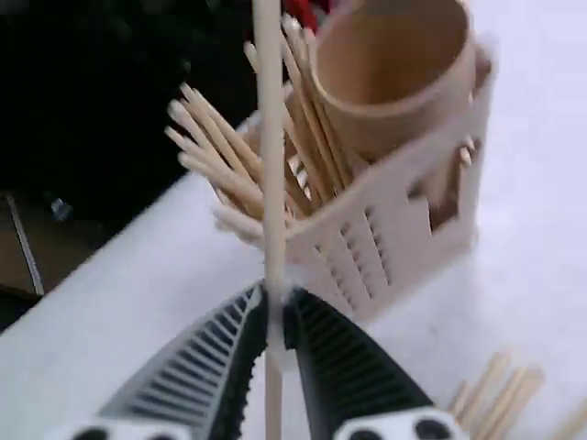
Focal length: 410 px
Question: How much extra depth does the spot at x=243, y=271 have over the spot at x=130, y=419? Answer in a sentence.
Answer: The offset in depth of the spot at x=243, y=271 relative to the spot at x=130, y=419 is 29.5 cm.

Question: Checking: how far is the spot at x=208, y=184 from my camera right now? Answer in a sentence.
Answer: Judging by eye, the spot at x=208, y=184 is 44.2 cm from the camera.

Question: What's the depth of the spot at x=584, y=283 in this frame? Answer in a sentence.
Answer: In camera coordinates, the spot at x=584, y=283 has a depth of 28.0 cm.

Question: Determine whether the spot at x=372, y=176 is positioned at a distance of less than 9 cm from the camera.
Answer: no

Question: Need the closer of the spot at x=580, y=189 and the spot at x=3, y=399 to the camera. Answer in a sentence.
Answer: Of the two, the spot at x=580, y=189 and the spot at x=3, y=399, the one nearest the camera is the spot at x=580, y=189.

Question: Based on this photo, what's the distance between the spot at x=130, y=419 and the spot at x=580, y=189? Reply in plain English.
Answer: Straight-line distance, the spot at x=130, y=419 to the spot at x=580, y=189: 33.7 cm.

